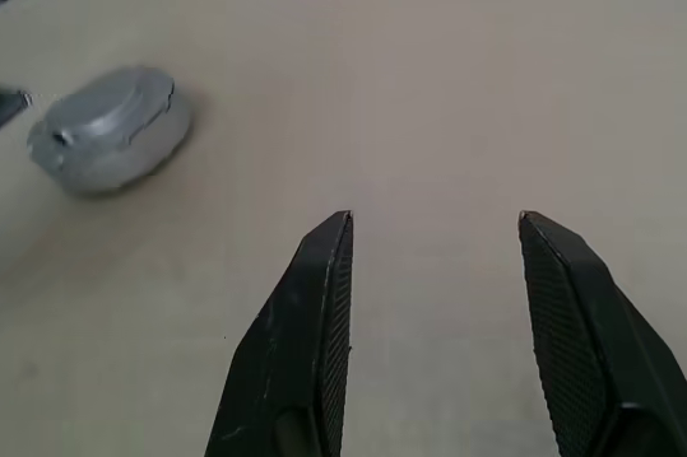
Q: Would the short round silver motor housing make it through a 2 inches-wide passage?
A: no
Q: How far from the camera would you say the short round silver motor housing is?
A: about 10.7 inches
